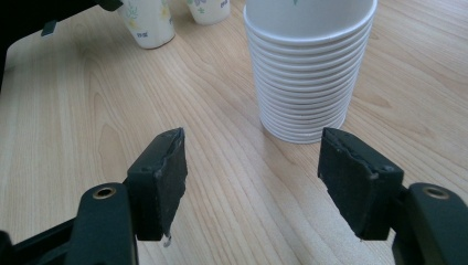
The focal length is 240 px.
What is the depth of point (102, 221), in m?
0.056
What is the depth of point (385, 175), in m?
0.065
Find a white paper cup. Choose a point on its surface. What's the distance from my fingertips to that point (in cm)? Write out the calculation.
Where the fingertips would meet: at (252, 146), depth ≈ 11.2 cm
White paper cup: at (210, 11), depth ≈ 30.6 cm
Forward = object depth − fingertip depth = 30.6 − 11.2 = 19.4 cm
Right of the fingertips ≈ -3.9 cm
Down from the fingertips ≈ -16.1 cm
Total distance = √(forward² + right² + down²) = √(19.4² + (-3.9)² + (-16.1)²) = 25.5 cm
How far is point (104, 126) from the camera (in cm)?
24.8
